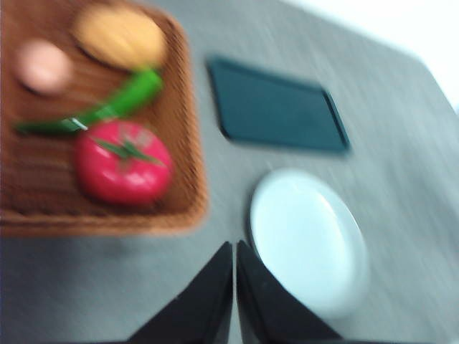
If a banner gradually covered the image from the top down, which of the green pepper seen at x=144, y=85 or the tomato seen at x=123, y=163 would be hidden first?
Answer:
The green pepper
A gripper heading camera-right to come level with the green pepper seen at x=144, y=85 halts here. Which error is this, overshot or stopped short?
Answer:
Overshot
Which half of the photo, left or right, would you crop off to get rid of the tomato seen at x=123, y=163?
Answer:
Left
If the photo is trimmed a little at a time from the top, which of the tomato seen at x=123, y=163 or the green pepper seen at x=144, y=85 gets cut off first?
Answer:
The green pepper
